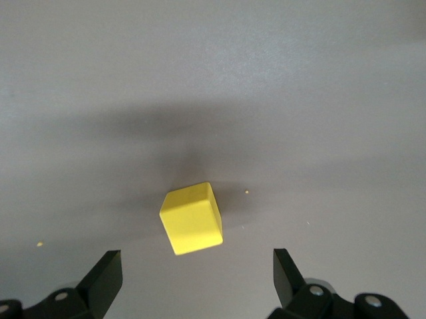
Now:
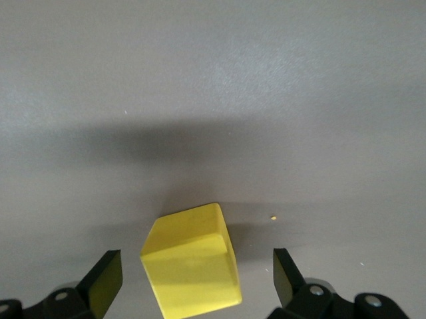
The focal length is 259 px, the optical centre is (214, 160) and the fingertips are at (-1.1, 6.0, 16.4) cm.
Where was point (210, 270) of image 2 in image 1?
[203, 222]
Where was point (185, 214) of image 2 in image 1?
[186, 190]
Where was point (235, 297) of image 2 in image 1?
[219, 239]
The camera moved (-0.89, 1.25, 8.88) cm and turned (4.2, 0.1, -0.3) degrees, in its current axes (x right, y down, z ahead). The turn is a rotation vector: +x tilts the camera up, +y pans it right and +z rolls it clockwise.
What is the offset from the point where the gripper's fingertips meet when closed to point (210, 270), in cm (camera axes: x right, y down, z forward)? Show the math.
Same point in image 1: (203, 222)
Lens distortion: small
With the camera's turn undone = (203, 222) rotated by (-4.2, -0.1, 0.3) degrees = (202, 242)
Disparity in y = 242 - 270 = -28 px
Pixels from centre = 242 - 160 = 82 px
Depth = (focal length * move down - pixels from centre * move ahead) / disparity = (259 * 1.25 - 82 * 8.88) / (-28) = (323.75 - 728.16) / (-28) = -404.41 / (-28) = 14.4 cm
Right of the camera = (x - centre x) * depth / focal length = (210 - 214) * 14.4 / 259 = -0.2 cm
Down from the camera = (y - centre y) * depth / focal length = (270 - 160) * 14.4 / 259 = 6.1 cm
Offset = (right, down, depth) - fingertips = (-0.2, 6.1, 14.4) - (-1.1, 6.0, 16.4) = (0.9, 0.1, -2.0) cm
Between the fingers? yes
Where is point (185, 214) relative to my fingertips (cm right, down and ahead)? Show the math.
Same point in image 1: (186, 190)
Lens distortion: small
With the camera's turn undone = (186, 190) rotated by (-4.2, -0.1, 0.3) degrees = (185, 209)
Disparity in y = 209 - 214 = -5 px, too small to triangulate
Depth: about 18.3 cm
Right of the camera = (x - centre x) * depth / focal length = (185 - 214) * 18.3 / 259 = -2.0 cm
Down from the camera = (y - centre y) * depth / focal length = (214 - 160) * 18.3 / 259 = 3.8 cm
Offset = (right, down, depth) - fingertips = (-2.0, 3.8, 18.3) - (-1.1, 6.0, 16.4) = (-0.9, -2.2, 1.9) cm
Between the fingers? no
